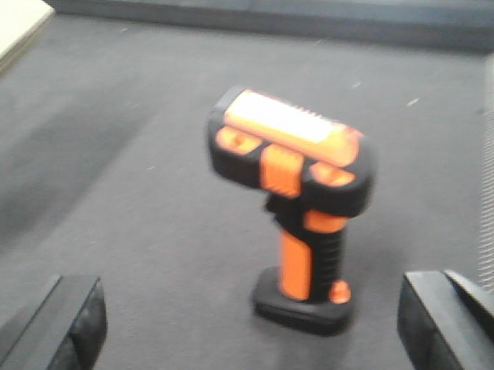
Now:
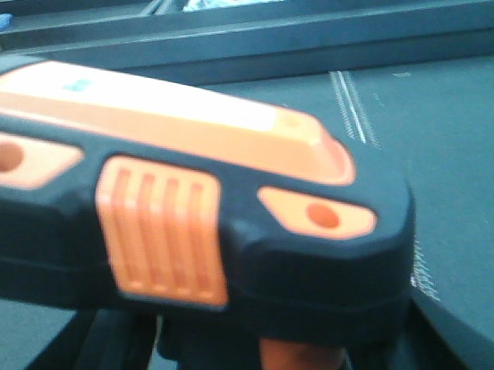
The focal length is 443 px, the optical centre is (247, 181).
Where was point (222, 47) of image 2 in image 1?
[395, 15]
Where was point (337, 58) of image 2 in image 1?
out of view
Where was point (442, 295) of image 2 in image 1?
out of view
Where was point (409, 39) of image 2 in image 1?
out of view
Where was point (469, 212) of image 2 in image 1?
out of view
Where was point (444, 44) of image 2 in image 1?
out of view
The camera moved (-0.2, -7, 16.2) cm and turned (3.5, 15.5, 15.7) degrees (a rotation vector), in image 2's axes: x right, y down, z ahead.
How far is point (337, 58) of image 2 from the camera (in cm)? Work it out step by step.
Match in image 1: out of view, so can't triangulate
Depth ≈ 68.0 cm
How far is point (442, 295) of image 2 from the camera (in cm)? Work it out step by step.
Match in image 1: out of view, so can't triangulate
Depth ≈ 33.6 cm
